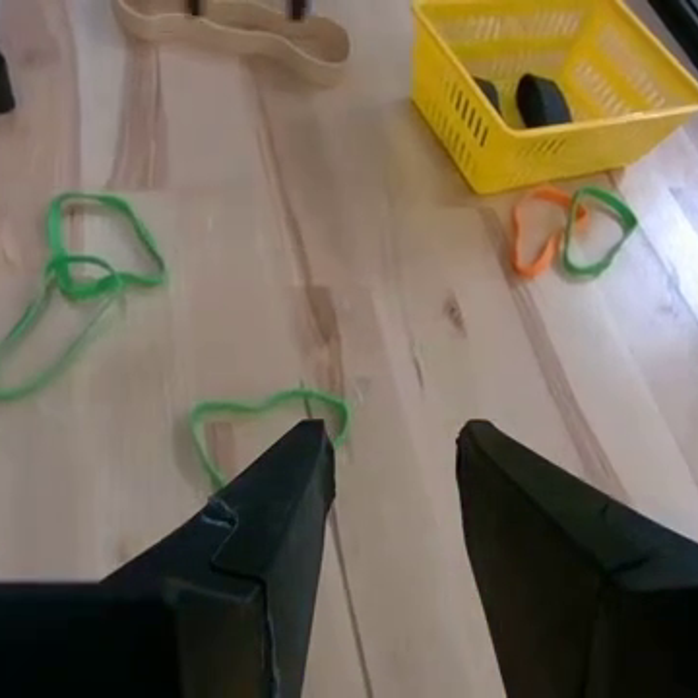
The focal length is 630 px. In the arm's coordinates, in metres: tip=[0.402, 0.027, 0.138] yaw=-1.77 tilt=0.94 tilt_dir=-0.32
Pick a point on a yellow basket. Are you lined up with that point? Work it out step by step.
Yellow basket: at (576, 41)
Where the gripper would land if lowered straight down: (305, 607)
Offset right in the picture ≈ 0.164 m
Offset up in the picture ≈ 0.354 m
Picture right, in the arm's axes = (cos(yaw), sin(yaw)) = (cos(-1.77), sin(-1.77)) = (-0.198, -0.980)
Picture up, in the arm's axes = (-sin(yaw), cos(yaw)) = (0.980, -0.198)
Move = offset right × picture right + offset up × picture up = 0.164 × (-0.198, -0.980) + 0.354 × (0.980, -0.198) = (0.314, -0.231) m
New position = tip + move = (0.402, 0.027) + (0.314, -0.231) = (0.716, -0.204) m
Length of the move = √(0.314² + (-0.231)²) = 0.390 m
Lined up (within 0.02 m)? 0.390 ≥ 0.02, so no
